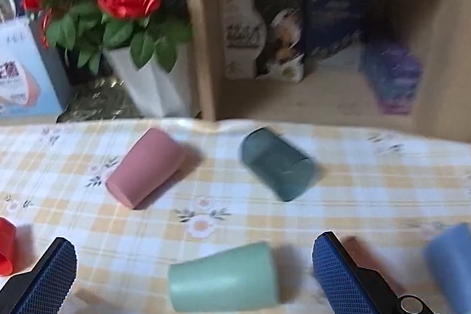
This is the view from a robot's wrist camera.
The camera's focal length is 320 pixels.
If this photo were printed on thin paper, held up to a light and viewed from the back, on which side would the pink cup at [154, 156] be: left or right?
right
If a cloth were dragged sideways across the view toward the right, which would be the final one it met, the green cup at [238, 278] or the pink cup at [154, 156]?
the green cup
